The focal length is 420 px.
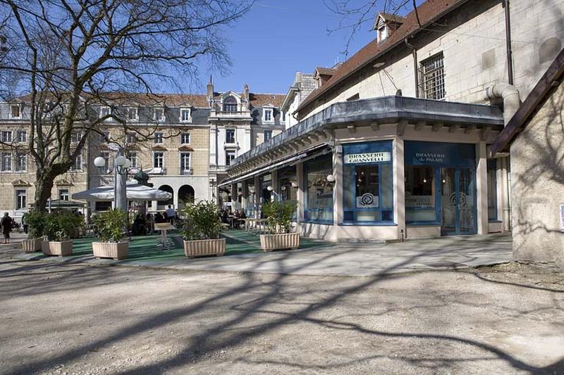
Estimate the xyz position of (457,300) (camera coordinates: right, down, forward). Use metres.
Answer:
(2.51, 1.61, 5.96)

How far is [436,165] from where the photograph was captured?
14.2 metres

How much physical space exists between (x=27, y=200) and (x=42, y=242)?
39728mm

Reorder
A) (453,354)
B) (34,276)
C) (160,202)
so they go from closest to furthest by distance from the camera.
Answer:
(453,354)
(34,276)
(160,202)

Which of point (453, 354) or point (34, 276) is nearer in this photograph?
point (453, 354)

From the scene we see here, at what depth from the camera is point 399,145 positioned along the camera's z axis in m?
13.5

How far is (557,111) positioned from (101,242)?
11.3 m

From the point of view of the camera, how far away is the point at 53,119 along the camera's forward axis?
17.9 metres

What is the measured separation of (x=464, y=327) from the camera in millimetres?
4719

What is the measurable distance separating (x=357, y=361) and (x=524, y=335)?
199 centimetres

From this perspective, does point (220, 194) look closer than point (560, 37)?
No

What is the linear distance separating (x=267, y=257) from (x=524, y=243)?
5.95 metres

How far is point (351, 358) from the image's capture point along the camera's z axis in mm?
3883

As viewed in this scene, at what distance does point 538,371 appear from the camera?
139 inches

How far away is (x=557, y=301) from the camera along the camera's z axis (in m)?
5.77

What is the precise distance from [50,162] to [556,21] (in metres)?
18.6

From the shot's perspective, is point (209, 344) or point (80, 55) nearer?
point (209, 344)

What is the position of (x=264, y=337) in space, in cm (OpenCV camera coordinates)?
(-19, 164, 457)

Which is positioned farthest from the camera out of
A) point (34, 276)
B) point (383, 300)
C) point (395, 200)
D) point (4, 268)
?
point (395, 200)

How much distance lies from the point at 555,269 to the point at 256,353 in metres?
6.21

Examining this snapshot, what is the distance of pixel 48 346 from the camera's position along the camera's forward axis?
446 centimetres

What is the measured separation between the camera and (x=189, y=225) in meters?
11.3

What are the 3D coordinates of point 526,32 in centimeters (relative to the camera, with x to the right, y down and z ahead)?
(811, -516, 1382)
